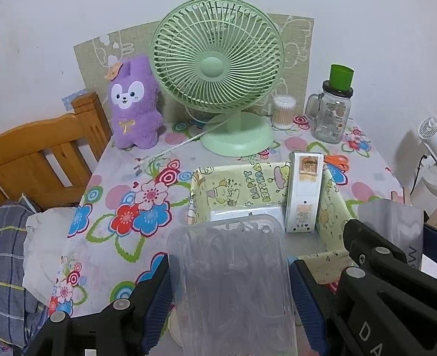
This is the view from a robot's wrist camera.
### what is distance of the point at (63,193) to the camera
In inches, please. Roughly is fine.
around 29 in

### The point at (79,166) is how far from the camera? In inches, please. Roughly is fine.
around 26 in

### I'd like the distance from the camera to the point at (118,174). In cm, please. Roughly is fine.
around 48 cm

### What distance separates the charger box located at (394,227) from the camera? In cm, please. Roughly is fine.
around 9 cm

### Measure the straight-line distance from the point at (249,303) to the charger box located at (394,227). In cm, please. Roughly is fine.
around 9 cm

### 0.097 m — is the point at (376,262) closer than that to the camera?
yes

